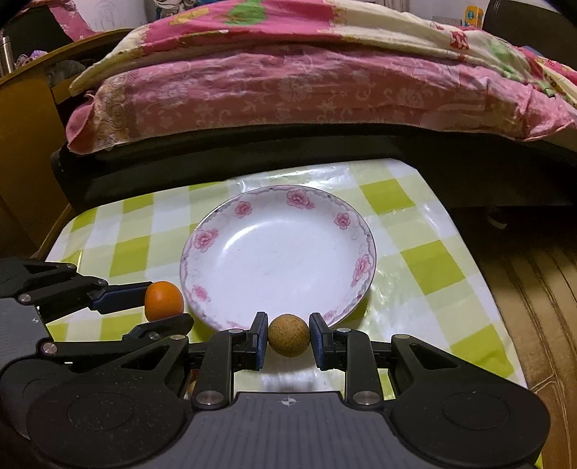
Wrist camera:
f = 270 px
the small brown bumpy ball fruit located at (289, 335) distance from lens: 12.9 cm
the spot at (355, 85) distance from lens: 29.6 cm
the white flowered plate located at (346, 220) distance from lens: 27.0 cm
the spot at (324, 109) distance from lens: 32.1 cm
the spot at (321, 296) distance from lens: 23.9 cm
